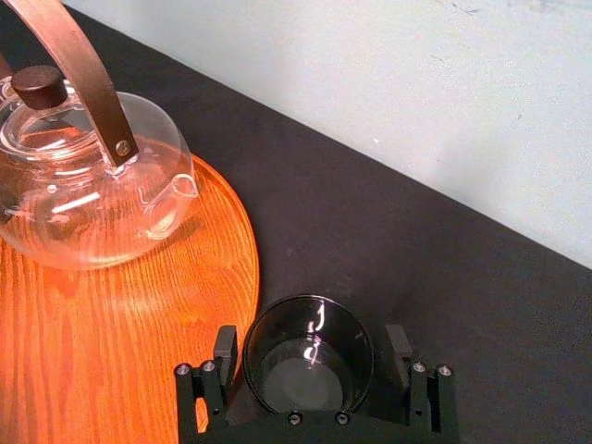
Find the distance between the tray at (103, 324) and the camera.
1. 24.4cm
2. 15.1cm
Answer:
1.
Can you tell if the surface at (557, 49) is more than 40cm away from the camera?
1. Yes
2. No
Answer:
2.
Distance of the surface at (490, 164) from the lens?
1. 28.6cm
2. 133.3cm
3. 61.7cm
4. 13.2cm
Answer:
1.
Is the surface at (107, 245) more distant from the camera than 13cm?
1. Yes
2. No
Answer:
1.
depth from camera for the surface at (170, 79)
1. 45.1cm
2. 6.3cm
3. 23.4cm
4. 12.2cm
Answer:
1.
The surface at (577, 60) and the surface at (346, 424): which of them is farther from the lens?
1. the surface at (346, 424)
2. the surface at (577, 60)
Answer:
2.
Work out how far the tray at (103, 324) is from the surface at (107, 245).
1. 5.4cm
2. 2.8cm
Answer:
1.
